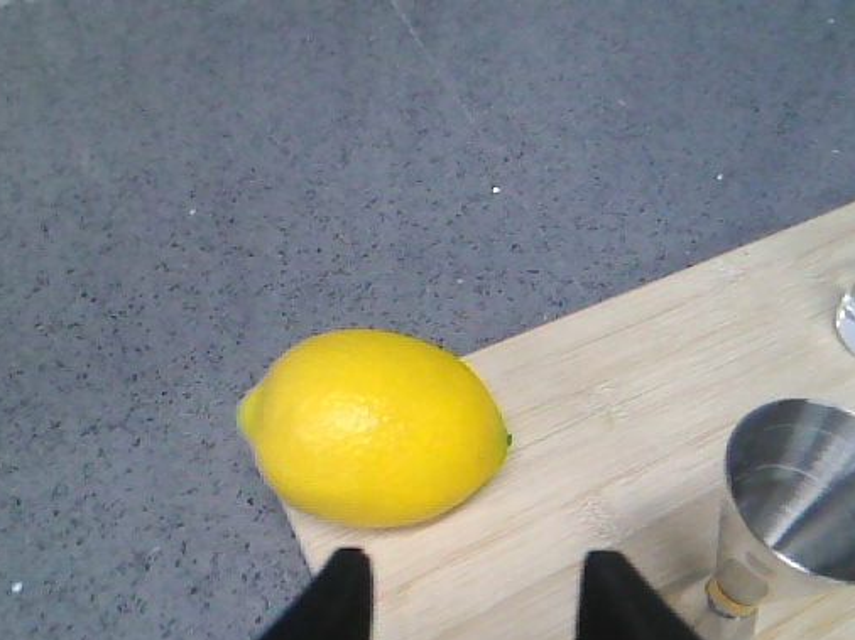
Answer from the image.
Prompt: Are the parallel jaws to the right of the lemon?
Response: yep

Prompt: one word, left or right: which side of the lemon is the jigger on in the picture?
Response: right

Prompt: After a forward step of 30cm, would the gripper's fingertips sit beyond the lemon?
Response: yep

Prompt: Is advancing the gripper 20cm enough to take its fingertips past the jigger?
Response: yep

